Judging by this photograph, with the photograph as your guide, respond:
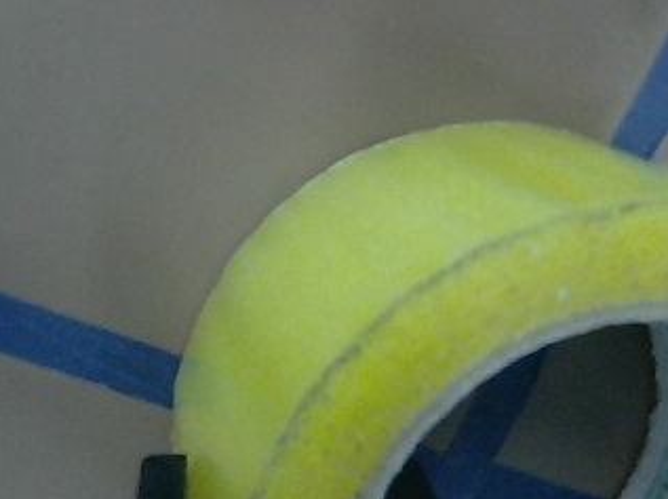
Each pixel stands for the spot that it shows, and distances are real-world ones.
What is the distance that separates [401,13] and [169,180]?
0.049 metres

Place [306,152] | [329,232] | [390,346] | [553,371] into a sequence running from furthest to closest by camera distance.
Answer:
1. [553,371]
2. [306,152]
3. [329,232]
4. [390,346]

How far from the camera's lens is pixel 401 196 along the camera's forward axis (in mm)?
147

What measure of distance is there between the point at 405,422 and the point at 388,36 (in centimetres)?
7.0

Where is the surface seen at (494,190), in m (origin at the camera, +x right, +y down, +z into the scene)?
(0.022, -0.008, 0.140)

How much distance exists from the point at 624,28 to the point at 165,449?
0.112 metres

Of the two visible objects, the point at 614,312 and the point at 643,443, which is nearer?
the point at 614,312

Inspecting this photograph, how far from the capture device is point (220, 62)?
160mm

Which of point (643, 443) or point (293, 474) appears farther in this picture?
point (643, 443)

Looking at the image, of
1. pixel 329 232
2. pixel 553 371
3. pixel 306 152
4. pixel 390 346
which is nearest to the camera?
pixel 390 346

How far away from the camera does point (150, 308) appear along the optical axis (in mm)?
171

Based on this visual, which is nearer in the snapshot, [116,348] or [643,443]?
[116,348]

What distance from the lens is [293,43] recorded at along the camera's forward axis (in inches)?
6.42

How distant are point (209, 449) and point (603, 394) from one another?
8.9 centimetres

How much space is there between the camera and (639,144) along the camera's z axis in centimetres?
18.7

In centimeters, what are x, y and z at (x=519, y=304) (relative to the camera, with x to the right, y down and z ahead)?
(2.3, 0.7, 12.7)

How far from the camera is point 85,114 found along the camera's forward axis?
157mm

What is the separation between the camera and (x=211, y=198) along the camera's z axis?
0.550 feet

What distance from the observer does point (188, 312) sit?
0.173m

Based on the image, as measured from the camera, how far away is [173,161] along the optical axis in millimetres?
164

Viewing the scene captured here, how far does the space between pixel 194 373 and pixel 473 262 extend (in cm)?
5.9

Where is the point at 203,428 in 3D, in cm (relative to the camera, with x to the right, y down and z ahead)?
(-2.0, 2.7, 15.1)

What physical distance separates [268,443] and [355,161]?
60mm
